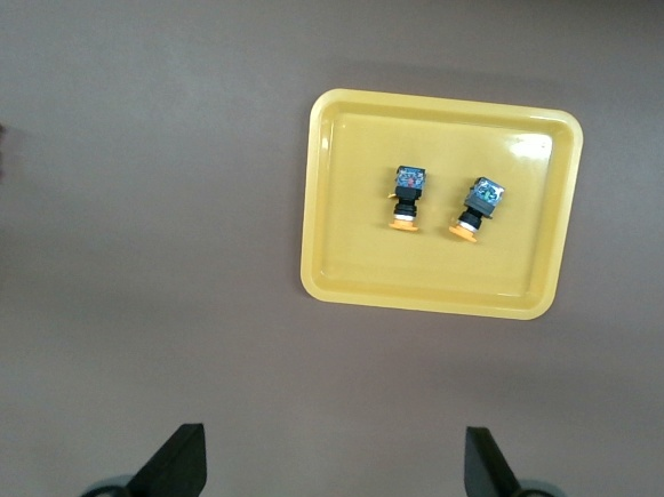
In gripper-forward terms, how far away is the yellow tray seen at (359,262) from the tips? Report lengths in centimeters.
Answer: 44.5 centimeters forward.
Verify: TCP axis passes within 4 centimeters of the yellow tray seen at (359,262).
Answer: Yes
